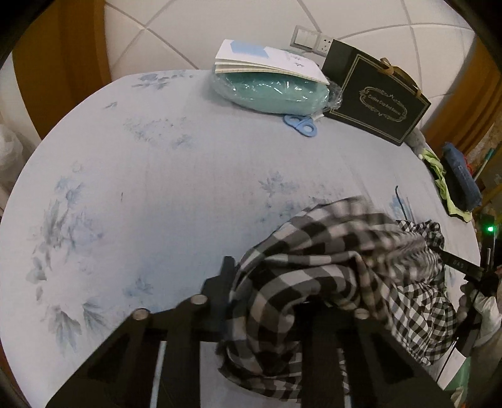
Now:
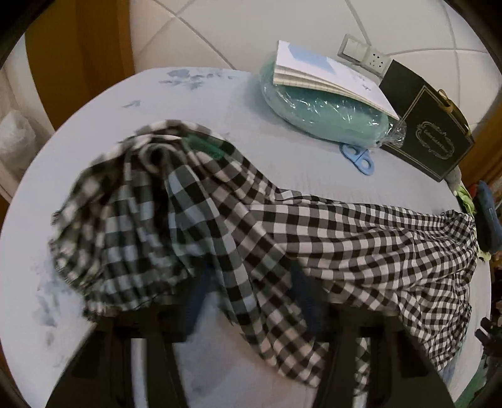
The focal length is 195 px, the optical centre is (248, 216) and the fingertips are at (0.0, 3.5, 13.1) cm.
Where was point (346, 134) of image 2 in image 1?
[285, 105]
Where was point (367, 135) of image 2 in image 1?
[305, 103]
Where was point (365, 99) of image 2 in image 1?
[297, 73]
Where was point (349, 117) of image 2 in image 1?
[285, 90]
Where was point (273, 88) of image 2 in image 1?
[217, 77]
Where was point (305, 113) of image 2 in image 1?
[245, 92]
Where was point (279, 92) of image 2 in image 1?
[222, 80]
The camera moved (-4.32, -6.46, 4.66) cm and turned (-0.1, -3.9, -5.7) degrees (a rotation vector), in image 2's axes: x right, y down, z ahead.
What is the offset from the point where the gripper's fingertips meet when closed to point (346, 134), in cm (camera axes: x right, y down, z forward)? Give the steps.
In image 1: (285, 105)
Lens distortion: too large to triangulate
Depth: about 24.5 cm
Right of the camera: about 14.5 cm
Down from the camera: about -12.1 cm
From the fingertips = (right, down, depth) - fingertips = (14.5, -12.1, 24.5) - (0.0, 3.5, 13.1) = (14.5, -15.6, 11.4) cm
Is that point where the fingertips would close? no
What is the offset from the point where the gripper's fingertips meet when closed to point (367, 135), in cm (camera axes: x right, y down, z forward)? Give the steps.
In image 1: (305, 103)
Lens distortion: too large to triangulate
Depth: about 23.9 cm
Right of the camera: about 18.3 cm
Down from the camera: about -12.4 cm
From the fingertips = (right, down, depth) - fingertips = (18.3, -12.4, 23.9) - (0.0, 3.5, 13.1) = (18.3, -15.9, 10.8) cm
Is that point where the fingertips would close? no
